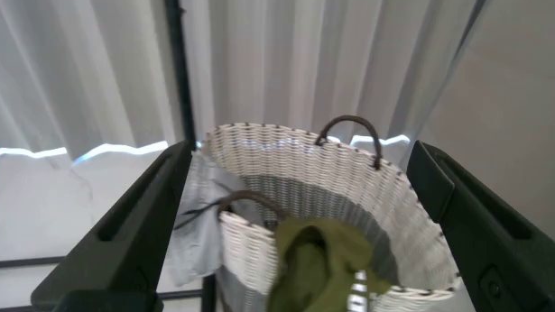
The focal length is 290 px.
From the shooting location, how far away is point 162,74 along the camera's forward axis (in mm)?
1112

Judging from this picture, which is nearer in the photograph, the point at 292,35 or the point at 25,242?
the point at 25,242

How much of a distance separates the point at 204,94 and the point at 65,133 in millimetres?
584

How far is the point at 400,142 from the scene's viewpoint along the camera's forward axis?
1.495m

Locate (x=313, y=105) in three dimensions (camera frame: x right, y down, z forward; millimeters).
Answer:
(154, -220, 1266)

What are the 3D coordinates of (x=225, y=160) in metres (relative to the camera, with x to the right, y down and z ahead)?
(-0.123, 0.012, 0.683)

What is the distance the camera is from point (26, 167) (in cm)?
113.7

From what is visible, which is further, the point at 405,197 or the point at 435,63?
the point at 435,63

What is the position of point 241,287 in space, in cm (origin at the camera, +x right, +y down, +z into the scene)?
(-6.0, 21.7, 48.0)

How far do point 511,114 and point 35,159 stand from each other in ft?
5.687

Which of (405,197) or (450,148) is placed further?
(450,148)

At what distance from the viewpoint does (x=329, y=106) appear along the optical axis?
4.302 ft

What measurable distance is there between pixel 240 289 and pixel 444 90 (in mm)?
1090

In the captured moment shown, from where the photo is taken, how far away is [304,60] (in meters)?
1.174

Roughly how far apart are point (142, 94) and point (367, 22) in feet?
3.055

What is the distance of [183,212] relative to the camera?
425 mm

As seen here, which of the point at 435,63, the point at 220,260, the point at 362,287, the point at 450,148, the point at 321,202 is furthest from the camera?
the point at 435,63

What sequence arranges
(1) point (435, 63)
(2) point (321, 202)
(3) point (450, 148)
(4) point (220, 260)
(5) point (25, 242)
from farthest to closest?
1. (1) point (435, 63)
2. (3) point (450, 148)
3. (5) point (25, 242)
4. (2) point (321, 202)
5. (4) point (220, 260)

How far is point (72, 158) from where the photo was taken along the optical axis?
3.930 ft

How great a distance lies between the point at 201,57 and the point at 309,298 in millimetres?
975

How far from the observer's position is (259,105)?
126.6 centimetres

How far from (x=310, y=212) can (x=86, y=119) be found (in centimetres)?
102.7

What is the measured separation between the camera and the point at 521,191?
0.844 metres
